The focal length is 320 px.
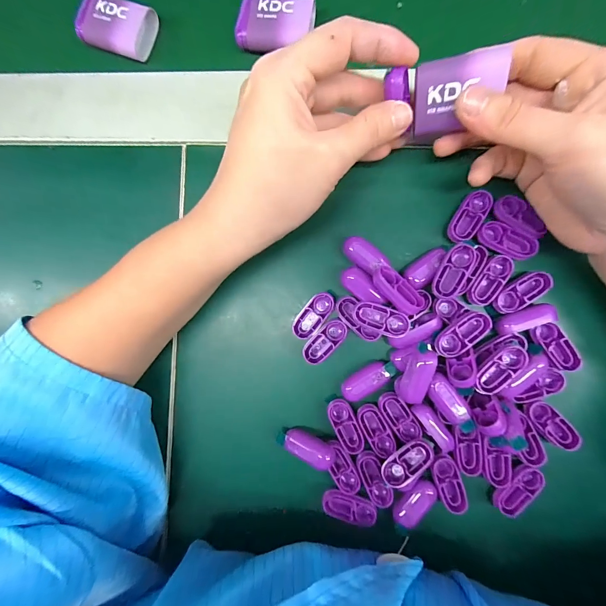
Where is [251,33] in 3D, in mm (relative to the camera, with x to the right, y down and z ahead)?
(-34, -178, 207)

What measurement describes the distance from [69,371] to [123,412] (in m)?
0.04

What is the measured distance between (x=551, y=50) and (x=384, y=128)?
0.272 ft

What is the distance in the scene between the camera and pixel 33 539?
14.6cm

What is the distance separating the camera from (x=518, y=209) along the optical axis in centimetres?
19.4

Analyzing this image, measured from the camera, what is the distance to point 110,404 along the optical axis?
169 millimetres

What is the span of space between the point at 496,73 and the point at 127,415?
25.7cm

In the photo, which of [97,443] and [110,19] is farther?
[110,19]

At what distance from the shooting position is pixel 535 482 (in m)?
0.20

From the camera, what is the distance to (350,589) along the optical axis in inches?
5.93

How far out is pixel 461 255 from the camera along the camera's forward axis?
0.19m

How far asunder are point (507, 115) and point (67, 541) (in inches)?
11.25

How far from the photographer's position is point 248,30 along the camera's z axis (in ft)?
0.68

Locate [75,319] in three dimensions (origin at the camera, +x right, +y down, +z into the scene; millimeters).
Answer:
(-115, 8, 161)

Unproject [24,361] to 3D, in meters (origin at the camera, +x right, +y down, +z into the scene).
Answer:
(-0.137, 0.029, 0.157)

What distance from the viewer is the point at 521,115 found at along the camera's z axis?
14.5 cm

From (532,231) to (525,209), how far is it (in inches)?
0.55

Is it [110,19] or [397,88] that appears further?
[110,19]

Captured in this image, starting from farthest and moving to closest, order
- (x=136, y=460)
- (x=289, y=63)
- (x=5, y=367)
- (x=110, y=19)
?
(x=110, y=19), (x=136, y=460), (x=5, y=367), (x=289, y=63)

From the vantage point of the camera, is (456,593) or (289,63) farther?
(456,593)

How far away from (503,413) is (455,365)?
0.04m

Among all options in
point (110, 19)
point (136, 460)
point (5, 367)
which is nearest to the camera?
point (5, 367)

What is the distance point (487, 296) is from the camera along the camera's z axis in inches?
7.78
